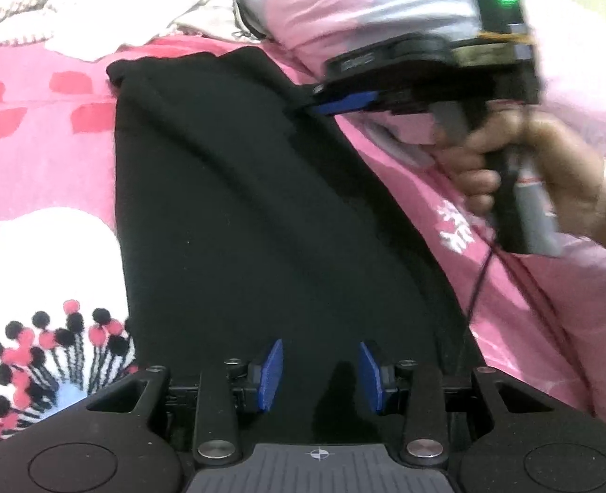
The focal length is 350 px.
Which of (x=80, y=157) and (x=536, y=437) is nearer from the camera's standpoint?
(x=536, y=437)

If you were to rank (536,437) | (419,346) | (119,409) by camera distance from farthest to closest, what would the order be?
(419,346) > (119,409) > (536,437)

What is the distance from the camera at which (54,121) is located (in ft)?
0.70

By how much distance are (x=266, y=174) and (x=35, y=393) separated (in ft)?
0.66

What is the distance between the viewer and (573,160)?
0.15 metres

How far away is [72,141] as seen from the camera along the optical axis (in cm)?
21.2

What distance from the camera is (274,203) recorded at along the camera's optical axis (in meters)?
0.23

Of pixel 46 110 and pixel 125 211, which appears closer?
pixel 125 211

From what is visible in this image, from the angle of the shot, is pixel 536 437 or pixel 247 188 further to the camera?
pixel 247 188

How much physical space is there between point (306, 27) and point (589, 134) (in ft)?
1.06

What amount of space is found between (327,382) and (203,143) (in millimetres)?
181

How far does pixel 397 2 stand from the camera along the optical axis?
0.910 feet

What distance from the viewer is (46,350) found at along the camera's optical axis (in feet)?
0.43

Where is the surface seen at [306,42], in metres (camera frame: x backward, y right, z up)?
(-0.366, 0.002, 0.242)

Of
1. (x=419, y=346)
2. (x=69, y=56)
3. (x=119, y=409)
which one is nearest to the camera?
(x=119, y=409)

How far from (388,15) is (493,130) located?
199mm

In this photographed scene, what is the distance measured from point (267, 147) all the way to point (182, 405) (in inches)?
8.39

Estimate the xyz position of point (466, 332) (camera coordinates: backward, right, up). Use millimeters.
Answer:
(-244, 126, -65)

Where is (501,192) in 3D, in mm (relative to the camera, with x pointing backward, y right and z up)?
(-184, 118, 34)

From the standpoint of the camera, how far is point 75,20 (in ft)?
0.93

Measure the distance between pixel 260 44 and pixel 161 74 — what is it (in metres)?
0.21

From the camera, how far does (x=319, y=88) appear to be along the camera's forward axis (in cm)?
23.0

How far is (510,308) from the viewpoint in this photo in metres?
0.30
